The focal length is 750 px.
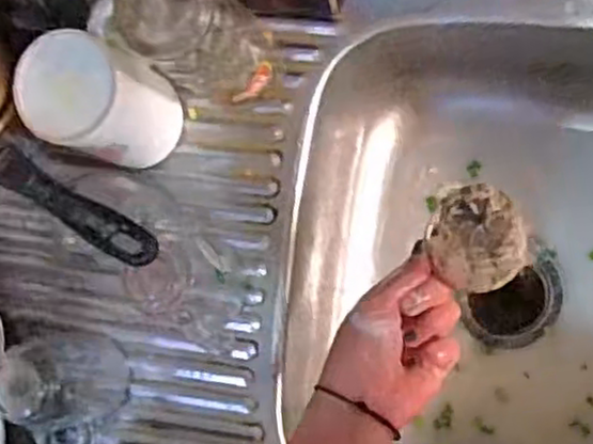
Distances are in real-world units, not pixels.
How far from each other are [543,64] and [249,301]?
336 mm

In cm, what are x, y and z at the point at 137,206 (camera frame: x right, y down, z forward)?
(-11.7, -0.9, 59.6)

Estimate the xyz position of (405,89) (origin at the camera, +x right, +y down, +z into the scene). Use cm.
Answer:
(10.4, -12.4, 72.1)

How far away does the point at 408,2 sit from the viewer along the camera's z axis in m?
0.611

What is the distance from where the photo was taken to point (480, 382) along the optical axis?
68.2 centimetres

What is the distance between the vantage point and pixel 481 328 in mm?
693

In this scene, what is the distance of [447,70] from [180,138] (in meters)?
0.251

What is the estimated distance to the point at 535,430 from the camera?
65.9 centimetres

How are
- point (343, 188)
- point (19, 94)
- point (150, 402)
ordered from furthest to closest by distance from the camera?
1. point (343, 188)
2. point (150, 402)
3. point (19, 94)

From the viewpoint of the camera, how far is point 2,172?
563mm

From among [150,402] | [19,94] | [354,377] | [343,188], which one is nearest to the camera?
[354,377]

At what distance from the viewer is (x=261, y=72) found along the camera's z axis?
23.79 inches

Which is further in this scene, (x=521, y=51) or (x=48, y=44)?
(x=521, y=51)

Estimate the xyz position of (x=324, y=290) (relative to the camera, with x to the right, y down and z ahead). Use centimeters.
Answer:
(2.7, 6.5, 70.2)

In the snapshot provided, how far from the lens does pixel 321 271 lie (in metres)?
0.701

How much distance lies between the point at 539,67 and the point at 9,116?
17.14 inches

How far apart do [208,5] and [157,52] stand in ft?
0.151

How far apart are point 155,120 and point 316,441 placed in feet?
1.013

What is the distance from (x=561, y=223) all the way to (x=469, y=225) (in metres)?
0.291

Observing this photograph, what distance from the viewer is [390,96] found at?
0.719 meters

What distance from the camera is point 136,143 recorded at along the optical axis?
617mm

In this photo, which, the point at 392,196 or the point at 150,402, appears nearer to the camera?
the point at 150,402

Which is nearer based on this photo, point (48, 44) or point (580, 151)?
point (48, 44)
